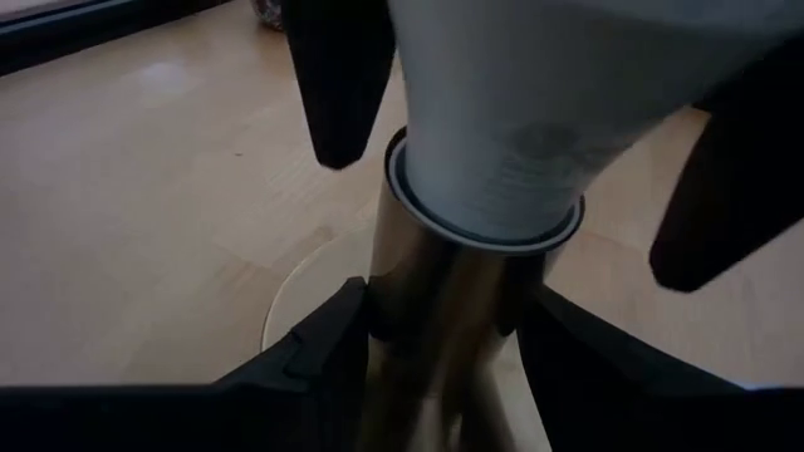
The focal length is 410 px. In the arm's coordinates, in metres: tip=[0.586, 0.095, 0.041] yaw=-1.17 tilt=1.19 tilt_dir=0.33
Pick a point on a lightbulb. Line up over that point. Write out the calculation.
Lightbulb: at (528, 113)
Going straight down, the gripper lands at: (425, 347)
Offset right in the picture ≈ -0.006 m (as if seen from straight overhead; perspective puts the point's pixel right of the landing spot)
Offset up in the picture ≈ -0.024 m (as if seen from straight overhead; perspective puts the point's pixel above the landing spot)
Picture right, in the arm's axes = (cos(yaw), sin(yaw)) = (cos(-1.17), sin(-1.17)) = (0.390, -0.921)
Picture up, in the arm's axes = (-sin(yaw), cos(yaw)) = (0.921, 0.390)
Move = offset right · picture right + offset up · picture up = -0.006 · (0.390, -0.921) + (-0.024) · (0.921, 0.390) = (-0.024, -0.004) m
Goal = tip + move = (0.586, 0.095) + (-0.024, -0.004) = (0.562, 0.091) m
Distance to move = √((-0.024)² + (-0.004)²) = 0.024 m
Lined up already (within 0.02 m)? 0.024 ≥ 0.02, so no
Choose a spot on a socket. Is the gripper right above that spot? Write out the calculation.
Socket: at (434, 301)
Going straight down, the gripper lands at: (425, 347)
Offset right in the picture ≈ -0.009 m (as if seen from straight overhead; perspective puts the point's pixel right of the landing spot)
Offset up in the picture ≈ -0.020 m (as if seen from straight overhead; perspective puts the point's pixel above the landing spot)
Picture right, in the arm's axes = (cos(yaw), sin(yaw)) = (cos(-1.17), sin(-1.17)) = (0.390, -0.921)
Picture up, in the arm's axes = (-sin(yaw), cos(yaw)) = (0.921, 0.390)
Move = offset right · picture right + offset up · picture up = -0.009 · (0.390, -0.921) + (-0.020) · (0.921, 0.390) = (-0.022, 0.000) m
Goal = tip + move = (0.586, 0.095) + (-0.022, 0.000) = (0.564, 0.095) m
Distance to move = √((-0.022)² + 0.000²) = 0.022 m
Lined up (within 0.02 m)? 0.022 ≥ 0.02, so no
